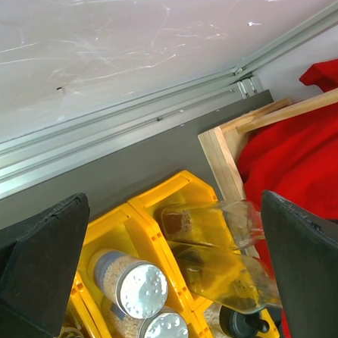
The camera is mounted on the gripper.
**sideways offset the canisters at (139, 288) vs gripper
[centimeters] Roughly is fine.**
Looks like 4 cm to the left.

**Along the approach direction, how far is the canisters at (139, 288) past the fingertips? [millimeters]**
Still 17 mm.

